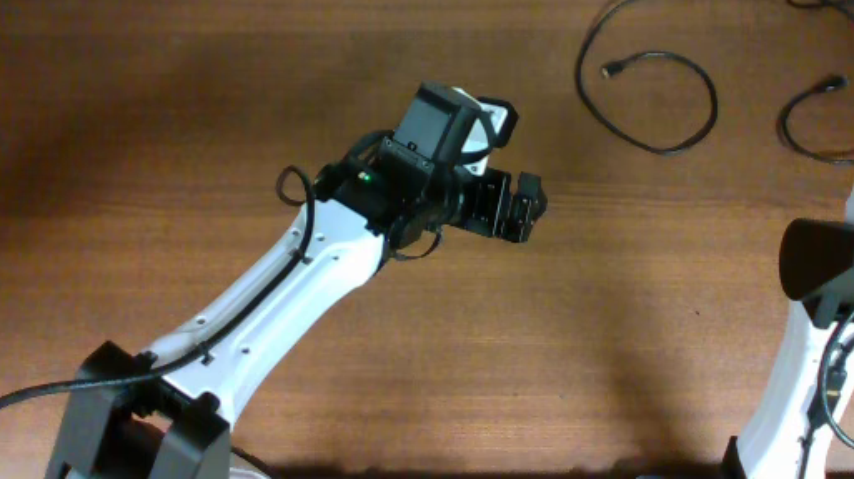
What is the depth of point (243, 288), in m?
0.490
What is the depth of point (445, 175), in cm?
67.9
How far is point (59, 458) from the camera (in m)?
0.443
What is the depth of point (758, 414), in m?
0.670
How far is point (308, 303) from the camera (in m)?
0.500
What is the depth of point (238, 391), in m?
0.447
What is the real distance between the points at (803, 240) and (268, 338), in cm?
38.7
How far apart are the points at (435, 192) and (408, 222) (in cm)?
8.6
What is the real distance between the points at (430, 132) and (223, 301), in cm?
21.4
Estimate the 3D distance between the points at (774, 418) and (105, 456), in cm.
51.3
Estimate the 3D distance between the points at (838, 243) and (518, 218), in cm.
28.8
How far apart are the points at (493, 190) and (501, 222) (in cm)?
3.1
